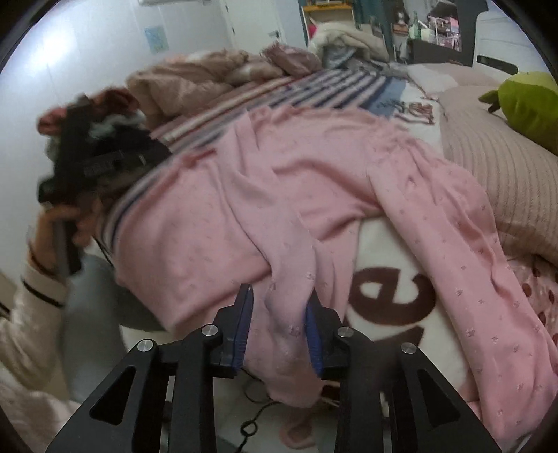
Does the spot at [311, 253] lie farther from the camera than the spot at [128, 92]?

nope

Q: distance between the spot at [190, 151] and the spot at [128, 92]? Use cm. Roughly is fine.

25

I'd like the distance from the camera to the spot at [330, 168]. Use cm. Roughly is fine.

25

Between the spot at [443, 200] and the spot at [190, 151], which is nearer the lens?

spot at [443, 200]

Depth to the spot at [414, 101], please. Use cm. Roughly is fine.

47

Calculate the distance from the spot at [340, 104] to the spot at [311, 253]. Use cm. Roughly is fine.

53

